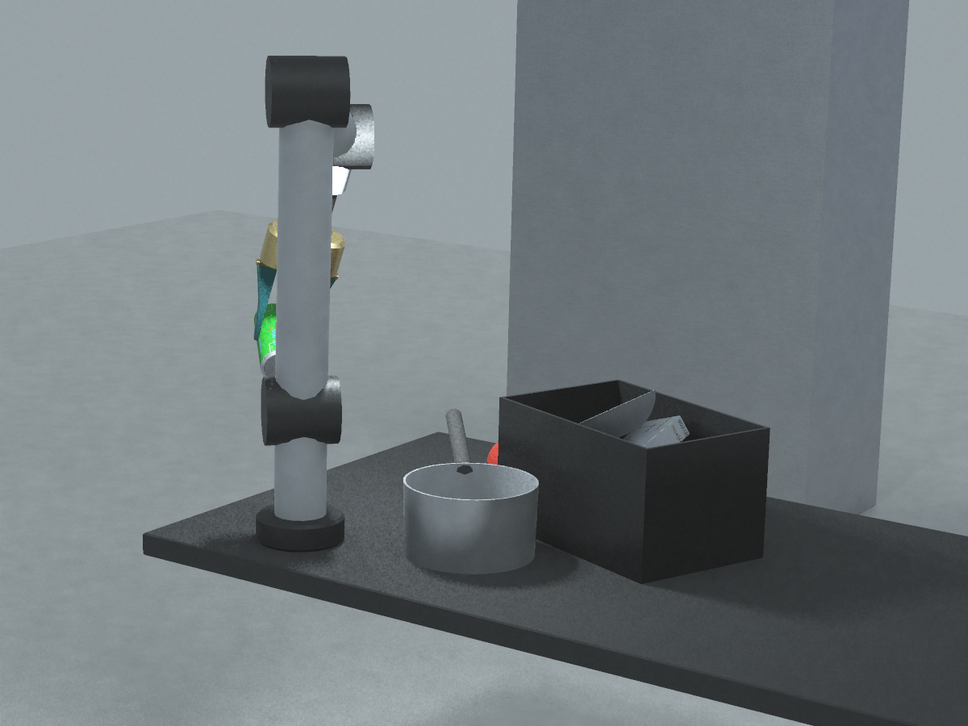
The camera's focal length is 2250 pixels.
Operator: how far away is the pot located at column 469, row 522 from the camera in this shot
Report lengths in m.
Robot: Maybe 2.74 meters.
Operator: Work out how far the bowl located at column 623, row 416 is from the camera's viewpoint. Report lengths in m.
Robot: About 2.83 meters from the camera.
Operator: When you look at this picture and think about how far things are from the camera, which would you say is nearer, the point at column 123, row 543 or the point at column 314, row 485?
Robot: The closer one is the point at column 314, row 485.
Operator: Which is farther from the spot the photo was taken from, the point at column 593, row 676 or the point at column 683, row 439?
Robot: I think the point at column 593, row 676.
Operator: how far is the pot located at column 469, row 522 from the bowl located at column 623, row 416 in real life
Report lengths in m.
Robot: Looks like 0.25 meters.
